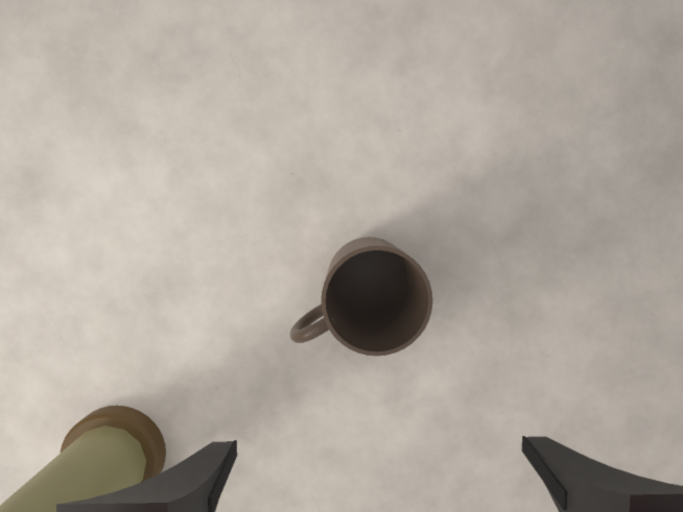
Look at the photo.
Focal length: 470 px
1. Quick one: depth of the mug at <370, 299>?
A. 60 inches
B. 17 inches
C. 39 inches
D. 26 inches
B.
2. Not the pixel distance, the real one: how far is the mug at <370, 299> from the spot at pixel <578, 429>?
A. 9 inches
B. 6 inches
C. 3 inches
A.
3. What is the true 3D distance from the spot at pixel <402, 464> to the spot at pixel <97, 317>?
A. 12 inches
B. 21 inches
A.
